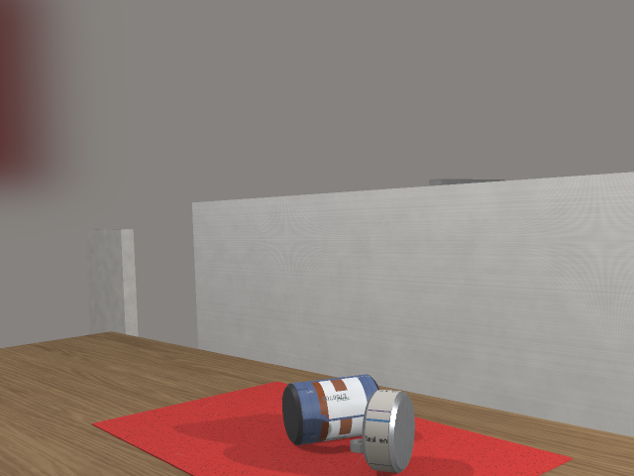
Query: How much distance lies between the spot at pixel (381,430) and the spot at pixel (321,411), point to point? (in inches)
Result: 5.0 in.
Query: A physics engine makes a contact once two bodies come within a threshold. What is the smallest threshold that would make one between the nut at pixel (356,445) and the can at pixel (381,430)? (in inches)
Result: 1.2 in.
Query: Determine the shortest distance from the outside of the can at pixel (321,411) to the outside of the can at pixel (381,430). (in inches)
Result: 1.9 in.
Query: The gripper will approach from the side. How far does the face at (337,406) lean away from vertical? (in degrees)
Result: 20°.
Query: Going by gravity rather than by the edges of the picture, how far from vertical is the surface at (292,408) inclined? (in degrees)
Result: 1°.
